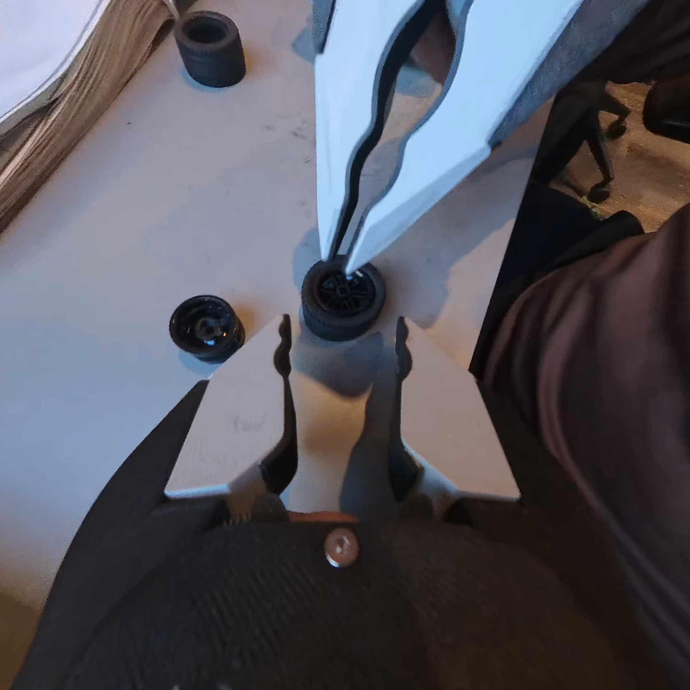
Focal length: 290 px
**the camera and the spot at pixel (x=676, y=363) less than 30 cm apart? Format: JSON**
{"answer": true}

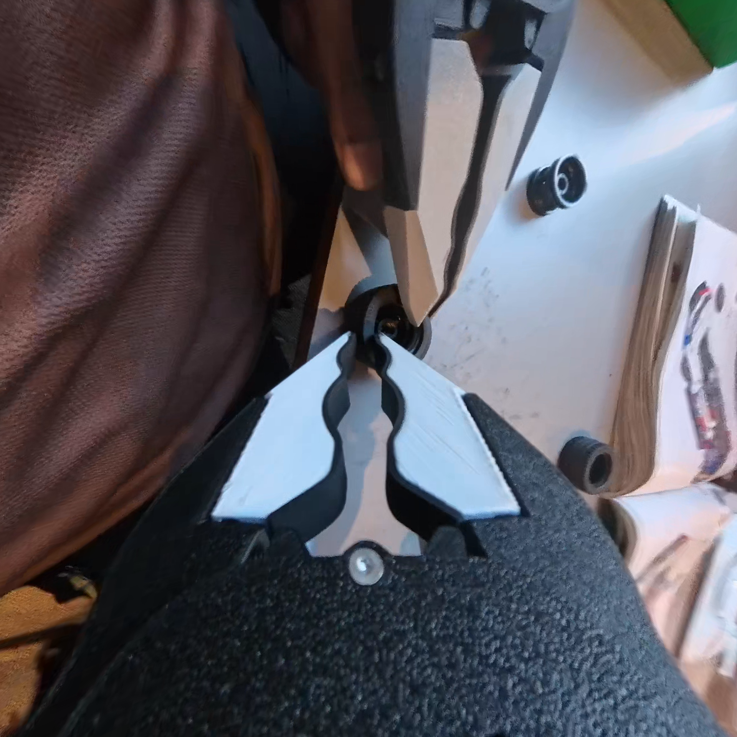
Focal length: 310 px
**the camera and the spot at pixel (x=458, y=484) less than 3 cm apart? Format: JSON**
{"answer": false}

